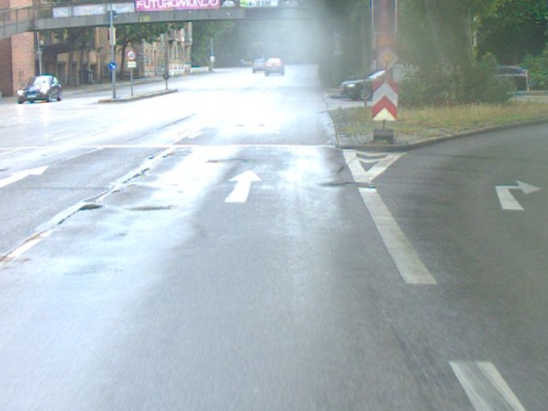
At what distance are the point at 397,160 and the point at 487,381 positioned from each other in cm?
1660

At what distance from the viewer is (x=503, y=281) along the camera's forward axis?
10.2 m

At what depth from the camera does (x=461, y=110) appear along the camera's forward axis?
3613 centimetres

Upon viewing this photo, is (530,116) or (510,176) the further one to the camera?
(530,116)

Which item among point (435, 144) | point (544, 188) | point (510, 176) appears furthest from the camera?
point (435, 144)

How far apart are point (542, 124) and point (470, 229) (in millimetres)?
21991

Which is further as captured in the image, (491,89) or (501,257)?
(491,89)

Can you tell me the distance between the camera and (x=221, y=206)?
1579 centimetres

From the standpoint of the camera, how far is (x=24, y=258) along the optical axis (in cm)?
1117

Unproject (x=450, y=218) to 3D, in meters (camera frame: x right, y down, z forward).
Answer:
(1.90, 0.13, 14.66)

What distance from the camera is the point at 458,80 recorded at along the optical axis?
44.5m

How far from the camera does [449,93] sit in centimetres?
4458

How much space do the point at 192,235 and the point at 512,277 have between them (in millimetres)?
3356

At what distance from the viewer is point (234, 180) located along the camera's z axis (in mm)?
19116

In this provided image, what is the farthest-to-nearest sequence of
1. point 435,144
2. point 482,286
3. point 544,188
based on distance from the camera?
point 435,144 → point 544,188 → point 482,286

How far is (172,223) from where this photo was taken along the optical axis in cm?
1384

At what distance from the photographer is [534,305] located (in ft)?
30.1

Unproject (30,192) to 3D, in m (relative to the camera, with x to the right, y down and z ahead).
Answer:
(-3.12, -0.15, 17.35)

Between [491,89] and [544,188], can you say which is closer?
[544,188]

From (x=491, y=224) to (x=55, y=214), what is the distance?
15.5 ft

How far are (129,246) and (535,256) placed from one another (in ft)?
11.6

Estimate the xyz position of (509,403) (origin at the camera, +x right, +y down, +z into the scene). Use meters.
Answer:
(1.11, 0.89, 6.51)

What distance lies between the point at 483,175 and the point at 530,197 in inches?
140
